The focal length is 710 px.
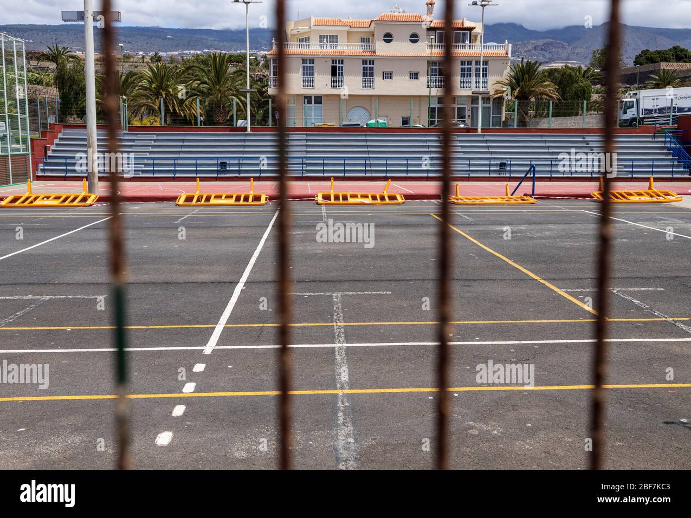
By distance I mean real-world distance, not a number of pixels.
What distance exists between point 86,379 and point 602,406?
22.0 ft

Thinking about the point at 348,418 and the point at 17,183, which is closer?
the point at 348,418

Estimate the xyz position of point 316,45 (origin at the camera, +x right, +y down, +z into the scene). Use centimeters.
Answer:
(-284, -2108, 7050)

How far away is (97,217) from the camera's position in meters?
23.7

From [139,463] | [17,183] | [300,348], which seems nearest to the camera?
[139,463]

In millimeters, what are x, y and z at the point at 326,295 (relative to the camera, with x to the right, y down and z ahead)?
(-317, 611, 11906)

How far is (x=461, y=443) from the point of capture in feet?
19.5

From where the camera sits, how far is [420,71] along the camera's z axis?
6750cm

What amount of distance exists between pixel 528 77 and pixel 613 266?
4584cm

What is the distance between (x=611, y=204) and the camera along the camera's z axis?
6.07 feet

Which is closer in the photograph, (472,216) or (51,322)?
(51,322)

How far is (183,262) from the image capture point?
15.1m

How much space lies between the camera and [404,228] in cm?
2081

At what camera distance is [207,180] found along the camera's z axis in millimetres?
38153

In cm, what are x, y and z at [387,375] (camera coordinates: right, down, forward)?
(46, 128, 780)

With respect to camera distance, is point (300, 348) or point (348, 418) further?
point (300, 348)

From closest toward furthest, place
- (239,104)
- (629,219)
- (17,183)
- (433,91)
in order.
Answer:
(629,219)
(17,183)
(239,104)
(433,91)

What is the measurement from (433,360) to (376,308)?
2871 millimetres

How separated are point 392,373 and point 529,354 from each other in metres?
1.83

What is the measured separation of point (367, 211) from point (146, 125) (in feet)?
87.2

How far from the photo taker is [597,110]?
5416 centimetres

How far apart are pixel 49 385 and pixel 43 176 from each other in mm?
33855

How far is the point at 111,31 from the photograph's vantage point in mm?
1640
